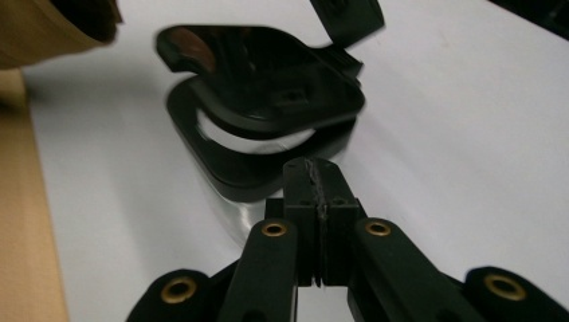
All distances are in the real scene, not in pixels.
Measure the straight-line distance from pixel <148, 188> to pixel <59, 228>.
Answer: I get 5.5 centimeters.
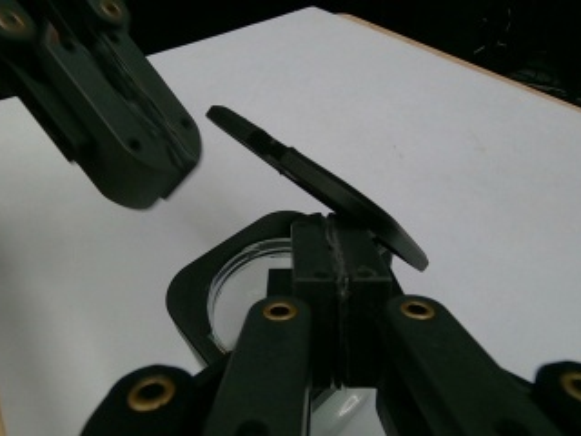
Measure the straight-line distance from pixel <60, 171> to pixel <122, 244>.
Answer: I get 10.6 centimeters.
